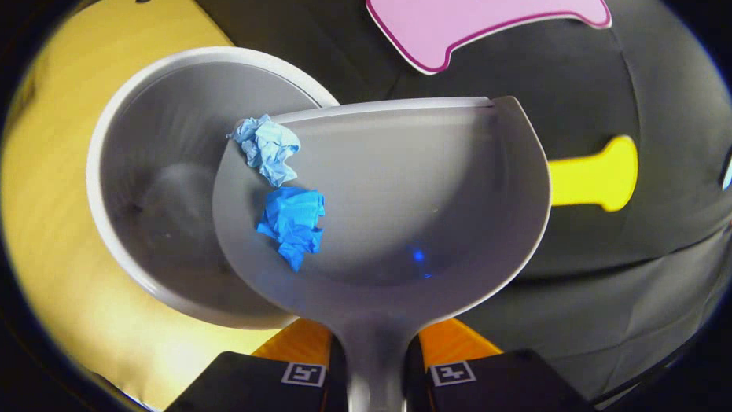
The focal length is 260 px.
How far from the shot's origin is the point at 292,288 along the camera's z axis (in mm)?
120

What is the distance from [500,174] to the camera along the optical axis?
0.438 ft

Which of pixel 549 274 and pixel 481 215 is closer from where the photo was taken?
pixel 481 215

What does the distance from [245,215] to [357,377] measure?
0.114 meters

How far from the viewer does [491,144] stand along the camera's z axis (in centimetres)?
13.5

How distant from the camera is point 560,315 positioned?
404mm

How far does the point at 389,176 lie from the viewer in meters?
0.141

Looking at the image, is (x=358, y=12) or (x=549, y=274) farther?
(x=549, y=274)

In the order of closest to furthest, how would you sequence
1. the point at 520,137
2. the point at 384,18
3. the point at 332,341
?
the point at 332,341, the point at 520,137, the point at 384,18

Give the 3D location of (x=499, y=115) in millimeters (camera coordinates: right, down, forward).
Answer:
(86, -64, 134)

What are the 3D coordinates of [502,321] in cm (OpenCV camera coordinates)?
(32.3, 31.9, 47.7)

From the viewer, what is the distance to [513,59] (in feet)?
0.683

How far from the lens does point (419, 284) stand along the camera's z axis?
0.129 meters

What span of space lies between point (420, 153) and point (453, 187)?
2.9 cm

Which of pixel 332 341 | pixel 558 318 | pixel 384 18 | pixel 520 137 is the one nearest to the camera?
pixel 332 341

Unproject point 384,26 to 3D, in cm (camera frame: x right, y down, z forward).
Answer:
(2.1, -24.8, 23.2)

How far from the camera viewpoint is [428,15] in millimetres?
200

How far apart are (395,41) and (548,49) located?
191 mm

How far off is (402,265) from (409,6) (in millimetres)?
305

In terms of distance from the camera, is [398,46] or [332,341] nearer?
[332,341]

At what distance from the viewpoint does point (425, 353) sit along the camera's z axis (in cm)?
7.9

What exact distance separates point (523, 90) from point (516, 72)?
2.7cm

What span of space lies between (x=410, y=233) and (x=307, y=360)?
9.3cm
